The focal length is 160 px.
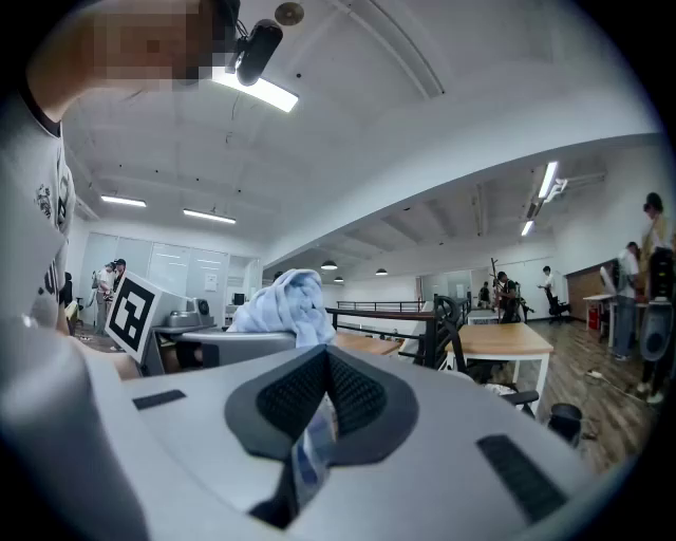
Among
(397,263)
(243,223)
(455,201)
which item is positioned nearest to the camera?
(455,201)

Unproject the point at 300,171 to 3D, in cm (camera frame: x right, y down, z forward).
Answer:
(-61.7, -194.7, 285.7)

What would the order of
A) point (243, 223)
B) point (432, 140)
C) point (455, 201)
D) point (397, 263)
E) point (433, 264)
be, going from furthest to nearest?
1. point (397, 263)
2. point (433, 264)
3. point (243, 223)
4. point (455, 201)
5. point (432, 140)

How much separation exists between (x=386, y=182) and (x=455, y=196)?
9.292 feet

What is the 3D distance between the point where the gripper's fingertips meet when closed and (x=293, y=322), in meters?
0.051

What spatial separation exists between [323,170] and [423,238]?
4652 mm

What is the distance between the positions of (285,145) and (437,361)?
3.693 m

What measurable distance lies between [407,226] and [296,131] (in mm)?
4181

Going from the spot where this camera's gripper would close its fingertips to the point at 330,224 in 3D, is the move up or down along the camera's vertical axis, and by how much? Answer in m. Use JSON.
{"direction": "up", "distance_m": 0.738}

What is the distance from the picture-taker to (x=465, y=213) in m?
3.665

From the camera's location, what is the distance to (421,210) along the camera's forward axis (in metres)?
3.864

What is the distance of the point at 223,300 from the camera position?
3.678 meters

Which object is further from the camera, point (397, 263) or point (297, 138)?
point (397, 263)

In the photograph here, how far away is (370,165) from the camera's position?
188.4 centimetres

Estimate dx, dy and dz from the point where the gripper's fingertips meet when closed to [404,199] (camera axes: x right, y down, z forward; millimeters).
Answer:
(745, -769, 1358)

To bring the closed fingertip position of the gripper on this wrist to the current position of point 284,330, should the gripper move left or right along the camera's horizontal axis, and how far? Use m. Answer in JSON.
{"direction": "left", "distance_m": 0.039}

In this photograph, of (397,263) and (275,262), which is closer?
(275,262)

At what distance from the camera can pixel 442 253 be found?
5.185 m

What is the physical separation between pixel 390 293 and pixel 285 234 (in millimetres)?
4837

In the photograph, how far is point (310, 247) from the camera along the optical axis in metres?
3.022

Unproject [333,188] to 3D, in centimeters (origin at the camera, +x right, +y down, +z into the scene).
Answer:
(2.8, -133.0, 245.5)

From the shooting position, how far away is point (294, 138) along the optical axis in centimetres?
213.4

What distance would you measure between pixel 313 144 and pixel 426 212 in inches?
135.19

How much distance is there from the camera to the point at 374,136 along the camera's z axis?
1.845 metres

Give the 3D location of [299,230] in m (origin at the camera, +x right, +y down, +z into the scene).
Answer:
(-0.649, -0.780, 3.139)

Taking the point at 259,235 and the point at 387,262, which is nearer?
the point at 259,235

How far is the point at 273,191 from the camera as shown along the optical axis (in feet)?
11.167
